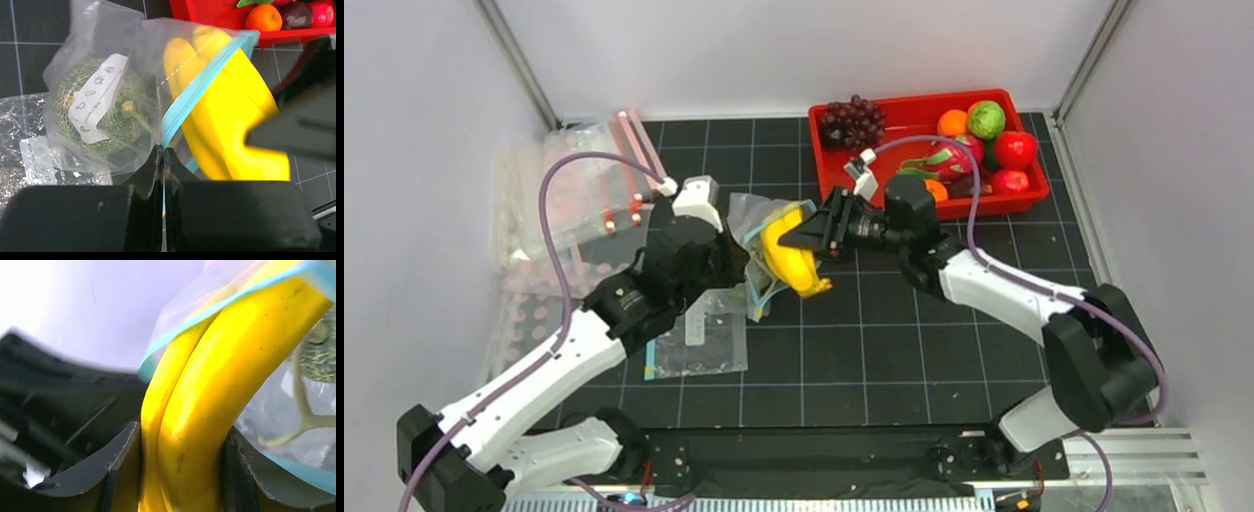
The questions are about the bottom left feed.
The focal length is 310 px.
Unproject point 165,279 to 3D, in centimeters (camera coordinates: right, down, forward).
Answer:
(-0.4, -22.5, 66.3)

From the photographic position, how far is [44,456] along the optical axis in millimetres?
204

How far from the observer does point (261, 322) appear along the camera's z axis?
0.322 feet

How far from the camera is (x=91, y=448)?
20.8 cm

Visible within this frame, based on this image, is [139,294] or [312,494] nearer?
[312,494]

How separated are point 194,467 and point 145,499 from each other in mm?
28

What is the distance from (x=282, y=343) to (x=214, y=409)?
1.23 inches

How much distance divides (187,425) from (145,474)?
1.22 inches

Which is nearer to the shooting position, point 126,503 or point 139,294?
point 126,503

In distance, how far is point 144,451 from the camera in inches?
4.92

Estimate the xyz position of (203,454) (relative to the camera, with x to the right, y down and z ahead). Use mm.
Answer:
(13, 25, 111)

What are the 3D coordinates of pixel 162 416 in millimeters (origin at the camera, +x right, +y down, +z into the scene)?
(-2, 12, 119)

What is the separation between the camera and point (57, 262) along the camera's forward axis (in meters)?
0.599

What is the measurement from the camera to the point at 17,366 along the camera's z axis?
20.1cm

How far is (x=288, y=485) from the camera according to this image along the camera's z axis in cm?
7.2

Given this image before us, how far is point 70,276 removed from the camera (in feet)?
2.024

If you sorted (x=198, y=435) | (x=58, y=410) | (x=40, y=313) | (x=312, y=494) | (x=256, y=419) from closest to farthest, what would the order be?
(x=312, y=494) < (x=198, y=435) < (x=58, y=410) < (x=256, y=419) < (x=40, y=313)

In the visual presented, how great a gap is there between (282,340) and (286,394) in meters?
0.310

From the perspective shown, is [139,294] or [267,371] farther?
[139,294]

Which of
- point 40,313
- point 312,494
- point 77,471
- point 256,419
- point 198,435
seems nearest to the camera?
point 312,494

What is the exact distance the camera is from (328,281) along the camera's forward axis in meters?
0.093

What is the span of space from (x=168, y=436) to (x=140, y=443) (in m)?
0.016

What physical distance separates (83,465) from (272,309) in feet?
0.244
